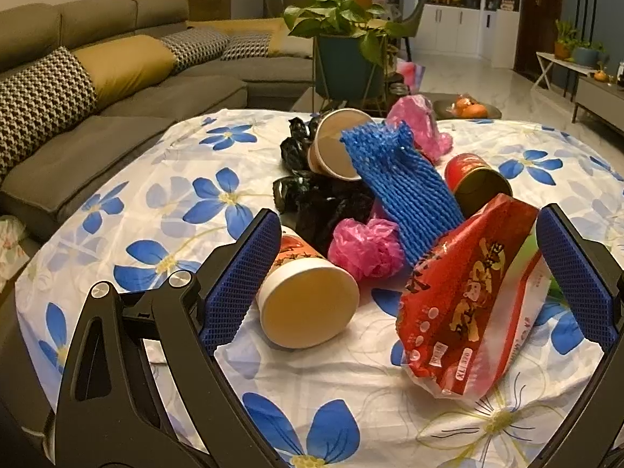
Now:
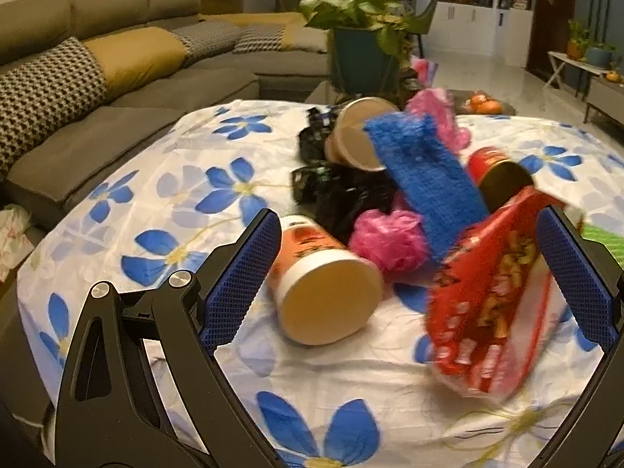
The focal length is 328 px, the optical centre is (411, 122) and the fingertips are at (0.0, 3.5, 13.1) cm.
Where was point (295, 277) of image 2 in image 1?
[274, 285]
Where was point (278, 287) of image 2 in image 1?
[259, 294]
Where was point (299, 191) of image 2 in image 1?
[281, 200]
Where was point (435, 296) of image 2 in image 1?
[405, 302]
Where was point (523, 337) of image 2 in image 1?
[497, 341]
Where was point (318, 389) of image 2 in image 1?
[301, 391]
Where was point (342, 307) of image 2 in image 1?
[320, 312]
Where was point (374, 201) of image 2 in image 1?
[352, 209]
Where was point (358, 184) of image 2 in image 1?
[337, 193]
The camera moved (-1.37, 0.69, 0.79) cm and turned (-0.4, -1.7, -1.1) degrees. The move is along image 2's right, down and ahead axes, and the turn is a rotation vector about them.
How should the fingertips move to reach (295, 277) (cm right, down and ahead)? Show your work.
In image 1: (274, 285)
Lens distortion: too large to triangulate
Estimated depth ≈ 16.7 cm
Right of the camera ≈ -6.7 cm
Down from the camera ≈ 9.0 cm
From the fingertips = (right, down, depth) - fingertips = (-6.7, 9.0, 16.7) - (0.0, 3.5, 13.1) = (-6.7, 5.5, 3.6) cm
Between the fingers? no
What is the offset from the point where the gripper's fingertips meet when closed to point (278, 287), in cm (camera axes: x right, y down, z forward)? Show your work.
In image 1: (259, 294)
Lens distortion: too large to triangulate
Estimated depth ≈ 17.2 cm
Right of the camera ≈ -8.2 cm
Down from the camera ≈ 10.2 cm
From the fingertips = (right, down, depth) - fingertips = (-8.2, 10.2, 17.2) - (0.0, 3.5, 13.1) = (-8.2, 6.7, 4.1) cm
Between the fingers? no
